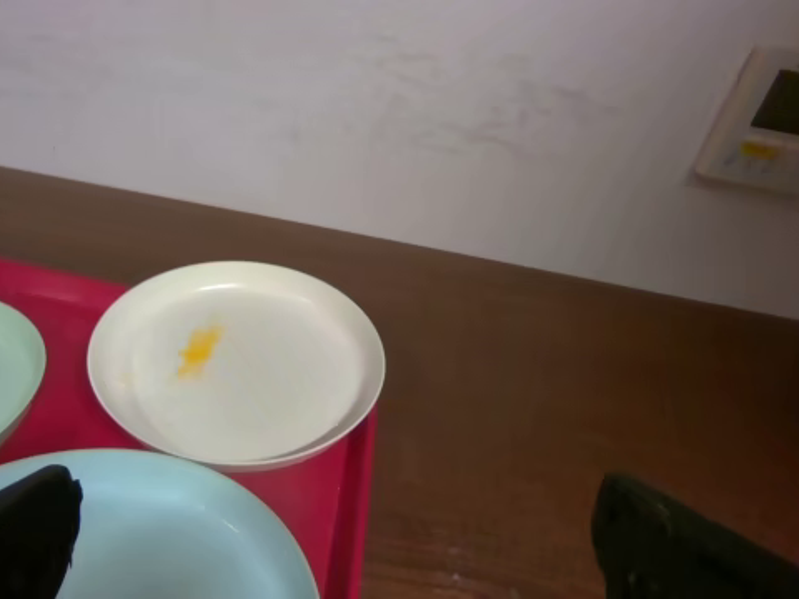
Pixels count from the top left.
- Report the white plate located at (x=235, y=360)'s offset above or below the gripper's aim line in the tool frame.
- down: 11.9 cm
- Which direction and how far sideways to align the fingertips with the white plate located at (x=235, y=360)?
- left: 6.8 cm
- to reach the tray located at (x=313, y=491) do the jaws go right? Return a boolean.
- false
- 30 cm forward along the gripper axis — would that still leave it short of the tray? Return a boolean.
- false
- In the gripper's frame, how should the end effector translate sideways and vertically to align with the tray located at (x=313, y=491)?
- left: 1.2 cm; down: 14.8 cm
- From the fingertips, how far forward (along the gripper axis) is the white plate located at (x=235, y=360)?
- 24.2 cm
